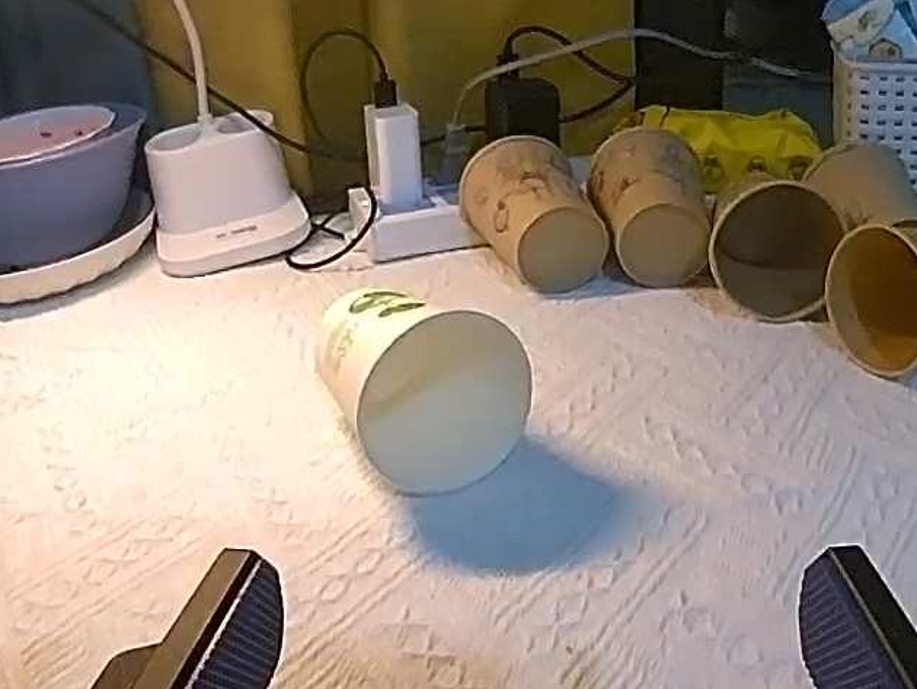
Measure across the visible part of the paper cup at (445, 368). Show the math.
Physical size ≈ 6.9 cm
Edge pixels: (348, 423), (511, 332)
Size in the image = √((511 − 348)² + (423 − 332)²) = 187 px
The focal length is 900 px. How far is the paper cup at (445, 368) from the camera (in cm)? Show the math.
Depth = focal length × physical size ÷ size in the image = 900 × 6.9 ÷ 187 = 33.2 cm
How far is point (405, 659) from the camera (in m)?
0.26
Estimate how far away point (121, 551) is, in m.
0.30
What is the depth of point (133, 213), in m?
0.56
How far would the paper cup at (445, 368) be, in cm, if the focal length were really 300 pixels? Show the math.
Depth = focal length × physical size ÷ size in the image = 300 × 6.9 ÷ 187 = 11.1 cm
